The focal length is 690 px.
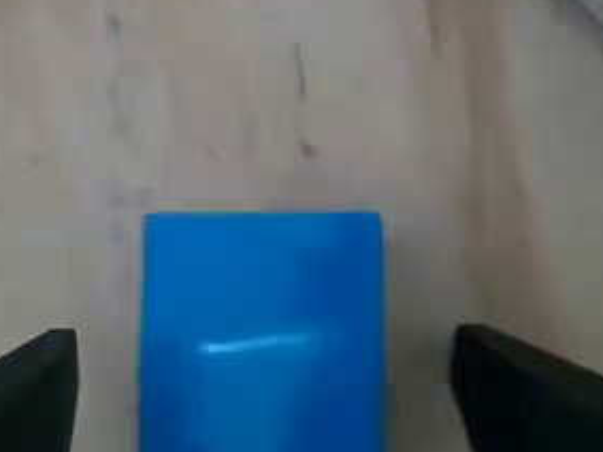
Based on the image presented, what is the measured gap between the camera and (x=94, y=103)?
0.128 m

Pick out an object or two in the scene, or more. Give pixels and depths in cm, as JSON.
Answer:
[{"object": "small blue brick", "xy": [261, 372], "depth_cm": 9.0}]

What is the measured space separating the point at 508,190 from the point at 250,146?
0.044 metres

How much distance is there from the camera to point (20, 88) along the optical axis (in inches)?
5.14

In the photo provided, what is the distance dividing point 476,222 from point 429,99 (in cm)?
2.2

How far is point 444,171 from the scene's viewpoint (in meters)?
0.120

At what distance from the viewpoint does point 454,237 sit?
11.9 centimetres

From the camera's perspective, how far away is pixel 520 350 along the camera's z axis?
0.100 metres

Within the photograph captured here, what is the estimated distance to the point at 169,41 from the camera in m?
0.128

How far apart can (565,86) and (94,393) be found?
3.81 inches

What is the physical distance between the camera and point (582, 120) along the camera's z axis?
11.8 centimetres

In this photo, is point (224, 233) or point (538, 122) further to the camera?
point (538, 122)

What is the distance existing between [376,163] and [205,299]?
4.4 cm

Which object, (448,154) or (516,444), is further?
(448,154)

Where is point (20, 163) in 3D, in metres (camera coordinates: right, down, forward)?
(-0.055, -0.012, 0.129)

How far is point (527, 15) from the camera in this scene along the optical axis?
0.121m

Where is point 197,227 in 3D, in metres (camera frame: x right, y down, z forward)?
(-0.014, 0.000, 0.093)

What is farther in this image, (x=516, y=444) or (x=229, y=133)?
(x=229, y=133)
